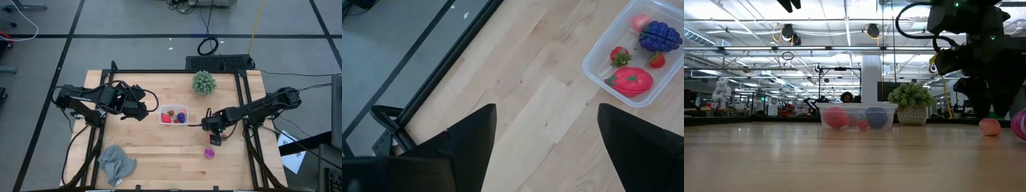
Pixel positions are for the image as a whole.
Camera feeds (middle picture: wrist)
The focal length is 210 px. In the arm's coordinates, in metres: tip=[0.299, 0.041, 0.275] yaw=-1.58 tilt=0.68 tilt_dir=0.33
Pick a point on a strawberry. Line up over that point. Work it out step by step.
Strawberry: pixel (619, 56)
Going straight down, the gripper lands at: (577, 131)
Error right in the picture: about 0.080 m
Error up in the picture: about 0.122 m
Picture right, in the arm's axes = (cos(yaw), sin(yaw)) = (cos(-1.58), sin(-1.58)) = (-0.009, -1.000)
Picture up, in the arm's axes = (-sin(yaw), cos(yaw)) = (1.000, -0.009)
Move = error right * picture right + error up * picture up = 0.080 * (-0.009, -1.000) + 0.122 * (1.000, -0.009) = (0.121, -0.081) m
New position = tip + move = (0.299, 0.041) + (0.121, -0.081) = (0.420, -0.040) m
Distance to move = sqrt(0.121^2 + (-0.081)^2) = 0.146 m
Lined up already (within 0.02 m)? 0.146 >= 0.02, so no
